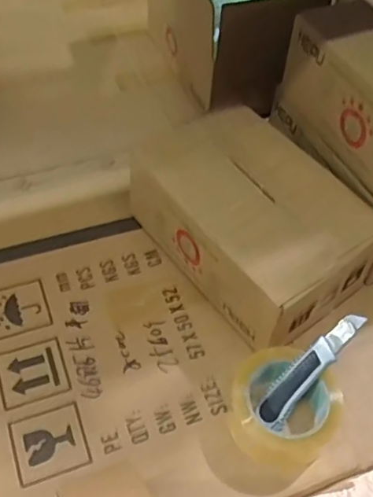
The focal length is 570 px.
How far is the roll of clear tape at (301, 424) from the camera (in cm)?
57.7
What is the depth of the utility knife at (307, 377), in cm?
57.0
